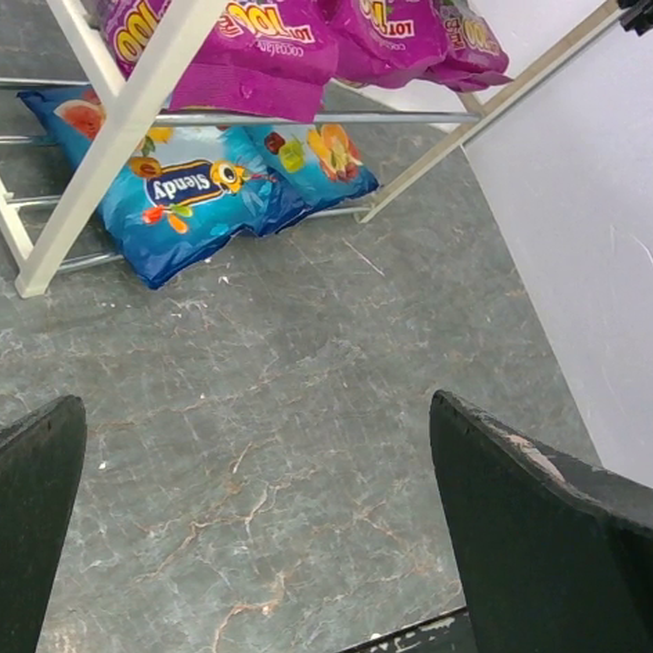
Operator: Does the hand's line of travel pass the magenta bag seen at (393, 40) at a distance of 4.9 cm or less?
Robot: No.
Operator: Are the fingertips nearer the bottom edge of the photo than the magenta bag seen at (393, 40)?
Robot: Yes.
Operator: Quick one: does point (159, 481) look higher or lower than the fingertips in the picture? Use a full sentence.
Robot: Point (159, 481) is lower in the picture.
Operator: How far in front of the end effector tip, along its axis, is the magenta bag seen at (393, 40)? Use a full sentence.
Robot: For the fingertips to be even with the magenta bag seen at (393, 40), the arm must advance 35 cm.
